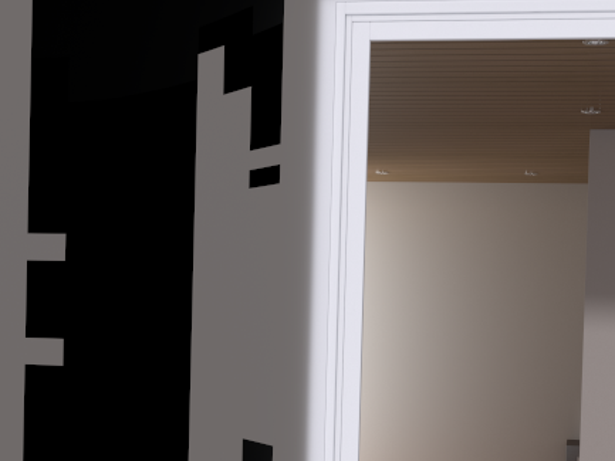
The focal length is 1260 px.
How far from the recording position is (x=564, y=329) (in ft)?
33.5

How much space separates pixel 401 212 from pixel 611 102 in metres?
4.18

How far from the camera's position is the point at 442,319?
10.4 meters

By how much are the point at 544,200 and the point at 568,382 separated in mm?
1505

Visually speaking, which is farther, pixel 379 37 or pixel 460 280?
pixel 460 280

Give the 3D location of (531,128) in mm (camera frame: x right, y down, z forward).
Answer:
(1319, -598, 7434)

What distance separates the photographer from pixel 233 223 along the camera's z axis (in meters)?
4.23

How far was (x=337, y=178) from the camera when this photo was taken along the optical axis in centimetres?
418

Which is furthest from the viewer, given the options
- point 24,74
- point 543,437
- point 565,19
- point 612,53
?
point 543,437

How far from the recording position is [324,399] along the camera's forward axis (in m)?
4.13

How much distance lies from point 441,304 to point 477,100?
13.5ft

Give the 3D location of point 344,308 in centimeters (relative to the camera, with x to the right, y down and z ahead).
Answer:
(12, 26, 417)

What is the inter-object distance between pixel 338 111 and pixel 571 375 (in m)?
6.53

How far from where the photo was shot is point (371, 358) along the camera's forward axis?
10.5m

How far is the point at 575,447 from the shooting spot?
31.5ft

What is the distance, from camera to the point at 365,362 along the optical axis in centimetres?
1055

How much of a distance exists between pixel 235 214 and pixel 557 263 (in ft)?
21.2

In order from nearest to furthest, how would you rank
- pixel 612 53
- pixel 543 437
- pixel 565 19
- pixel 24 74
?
pixel 565 19 → pixel 24 74 → pixel 612 53 → pixel 543 437

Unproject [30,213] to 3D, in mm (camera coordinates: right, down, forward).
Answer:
(-949, -55, 4390)

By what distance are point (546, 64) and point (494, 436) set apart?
5295mm

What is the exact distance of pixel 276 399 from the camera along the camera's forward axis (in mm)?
4160

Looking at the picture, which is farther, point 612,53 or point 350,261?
point 612,53

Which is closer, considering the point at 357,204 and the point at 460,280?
the point at 357,204
